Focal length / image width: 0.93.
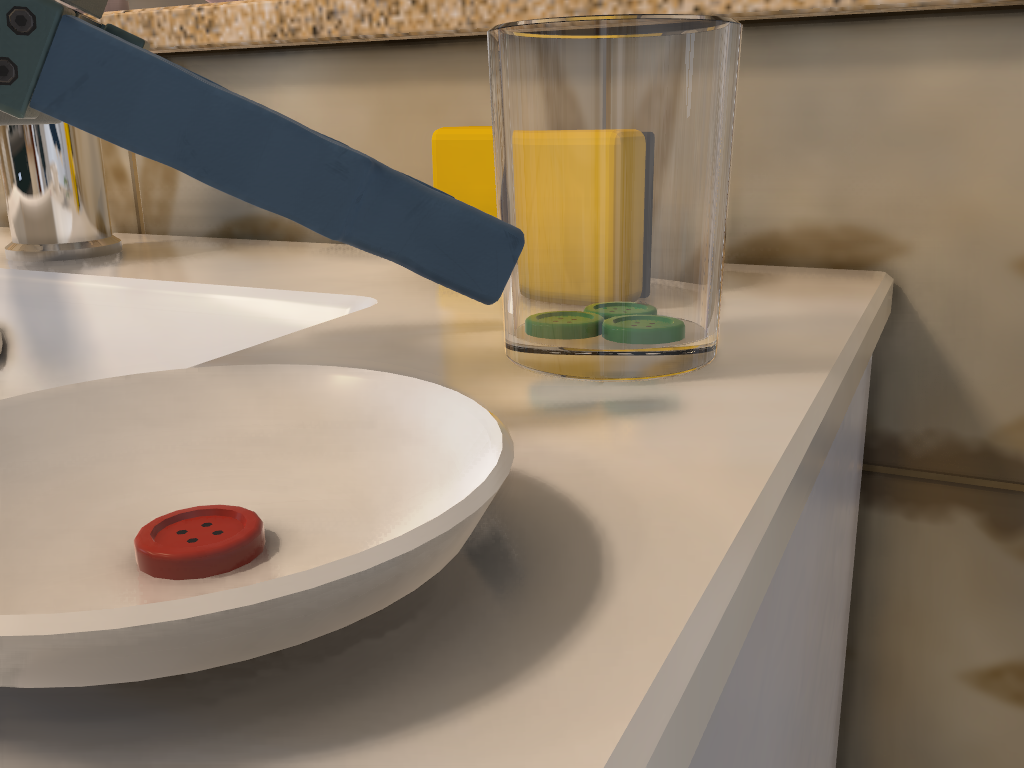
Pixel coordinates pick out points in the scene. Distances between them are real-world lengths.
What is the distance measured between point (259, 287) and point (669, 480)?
10.09 inches

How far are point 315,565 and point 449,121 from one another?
368 mm

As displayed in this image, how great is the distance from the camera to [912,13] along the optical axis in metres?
0.377

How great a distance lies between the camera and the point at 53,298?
1.438ft

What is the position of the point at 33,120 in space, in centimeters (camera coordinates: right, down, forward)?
(-11.6, -6.4, 23.2)

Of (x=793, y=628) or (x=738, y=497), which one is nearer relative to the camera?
(x=738, y=497)

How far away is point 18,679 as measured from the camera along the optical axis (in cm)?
10.4

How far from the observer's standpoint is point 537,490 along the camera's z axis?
178 mm

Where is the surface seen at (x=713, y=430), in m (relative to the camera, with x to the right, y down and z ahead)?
(0.044, 0.010, 0.209)

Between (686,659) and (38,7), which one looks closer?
(686,659)

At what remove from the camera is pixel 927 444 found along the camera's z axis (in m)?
0.416

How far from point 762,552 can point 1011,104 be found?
28.8 cm

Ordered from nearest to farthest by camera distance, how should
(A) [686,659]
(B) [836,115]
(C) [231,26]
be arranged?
(A) [686,659] → (B) [836,115] → (C) [231,26]

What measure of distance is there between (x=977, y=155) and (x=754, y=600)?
0.289 m

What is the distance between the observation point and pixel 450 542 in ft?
0.410

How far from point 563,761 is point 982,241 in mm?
351

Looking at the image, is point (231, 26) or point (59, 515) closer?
point (59, 515)

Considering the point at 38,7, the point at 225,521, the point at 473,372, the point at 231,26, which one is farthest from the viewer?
the point at 231,26

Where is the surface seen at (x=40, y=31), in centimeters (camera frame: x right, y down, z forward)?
(-8.5, -6.3, 17.2)

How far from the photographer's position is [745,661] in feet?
0.647

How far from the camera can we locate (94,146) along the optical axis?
19.04 inches

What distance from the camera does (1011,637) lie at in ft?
1.384

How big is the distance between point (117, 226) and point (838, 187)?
1.396 ft
